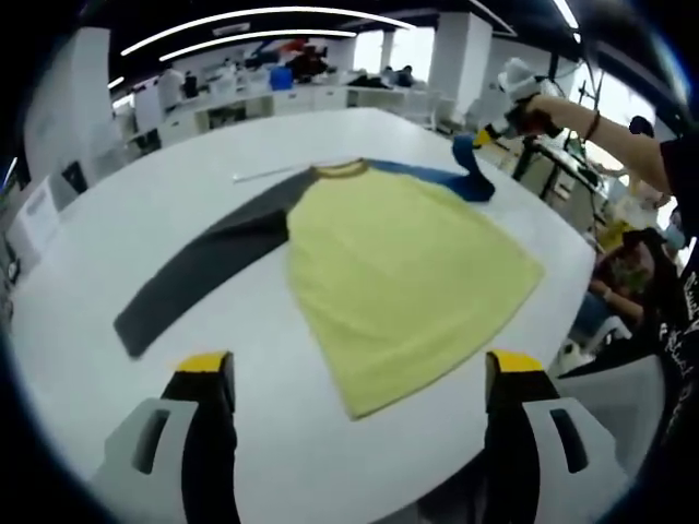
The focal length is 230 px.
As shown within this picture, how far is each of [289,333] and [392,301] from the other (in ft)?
0.378

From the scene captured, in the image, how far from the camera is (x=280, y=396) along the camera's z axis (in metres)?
0.172

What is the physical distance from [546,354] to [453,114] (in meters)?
3.954

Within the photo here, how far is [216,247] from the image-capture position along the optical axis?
28.6 cm

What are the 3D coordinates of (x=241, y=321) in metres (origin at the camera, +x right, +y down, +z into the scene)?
(-0.124, 0.069, 0.220)

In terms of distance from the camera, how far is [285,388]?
0.587 ft

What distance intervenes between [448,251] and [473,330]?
0.124 meters

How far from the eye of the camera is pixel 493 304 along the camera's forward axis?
0.258 m

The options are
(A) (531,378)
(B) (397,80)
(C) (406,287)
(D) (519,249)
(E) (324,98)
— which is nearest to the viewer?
(A) (531,378)

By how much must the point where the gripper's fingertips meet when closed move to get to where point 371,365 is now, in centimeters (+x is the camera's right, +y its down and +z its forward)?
(1.5, 5.1, 7.7)

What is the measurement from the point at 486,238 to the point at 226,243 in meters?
0.406

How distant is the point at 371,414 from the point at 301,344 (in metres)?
0.095

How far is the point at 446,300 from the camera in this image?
258 millimetres

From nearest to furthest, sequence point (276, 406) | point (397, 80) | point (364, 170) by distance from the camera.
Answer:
point (276, 406) < point (364, 170) < point (397, 80)

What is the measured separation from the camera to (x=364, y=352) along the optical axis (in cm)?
21.0

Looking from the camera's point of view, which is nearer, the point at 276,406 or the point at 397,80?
the point at 276,406

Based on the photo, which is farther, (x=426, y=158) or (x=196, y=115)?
(x=196, y=115)

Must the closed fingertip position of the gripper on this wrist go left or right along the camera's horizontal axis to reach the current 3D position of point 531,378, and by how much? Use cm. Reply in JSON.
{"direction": "right", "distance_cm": 7.3}

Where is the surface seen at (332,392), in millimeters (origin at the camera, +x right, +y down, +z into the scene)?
(-23, 121, 181)

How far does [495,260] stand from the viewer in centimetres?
31.3

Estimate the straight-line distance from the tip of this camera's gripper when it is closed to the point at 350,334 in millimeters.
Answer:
101

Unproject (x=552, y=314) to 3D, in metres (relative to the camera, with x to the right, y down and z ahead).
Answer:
(0.288, 0.086, 0.247)

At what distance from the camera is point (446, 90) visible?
3.191 meters

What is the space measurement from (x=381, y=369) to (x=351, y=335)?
4.6cm

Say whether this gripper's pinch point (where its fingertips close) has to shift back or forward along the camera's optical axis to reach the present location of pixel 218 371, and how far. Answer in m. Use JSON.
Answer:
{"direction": "back", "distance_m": 0.047}

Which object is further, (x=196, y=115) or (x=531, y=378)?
(x=196, y=115)

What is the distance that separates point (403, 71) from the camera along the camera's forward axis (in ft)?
10.071
